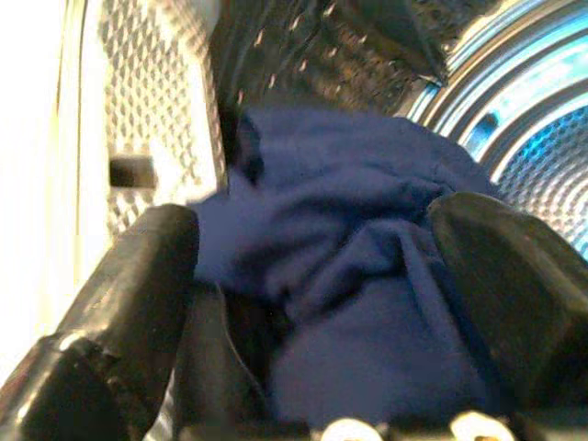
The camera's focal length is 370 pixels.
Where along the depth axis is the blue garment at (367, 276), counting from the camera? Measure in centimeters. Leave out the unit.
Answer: 14.2
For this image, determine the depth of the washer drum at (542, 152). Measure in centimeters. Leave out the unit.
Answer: 47.1
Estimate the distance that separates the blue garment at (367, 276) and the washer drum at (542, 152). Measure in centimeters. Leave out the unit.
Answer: 45.0
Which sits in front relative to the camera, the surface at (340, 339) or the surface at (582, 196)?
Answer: surface at (340, 339)
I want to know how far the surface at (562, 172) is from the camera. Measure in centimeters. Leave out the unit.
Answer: 45.3
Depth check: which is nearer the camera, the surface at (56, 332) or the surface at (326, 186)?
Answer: surface at (56, 332)
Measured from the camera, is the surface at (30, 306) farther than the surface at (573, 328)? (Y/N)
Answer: Y
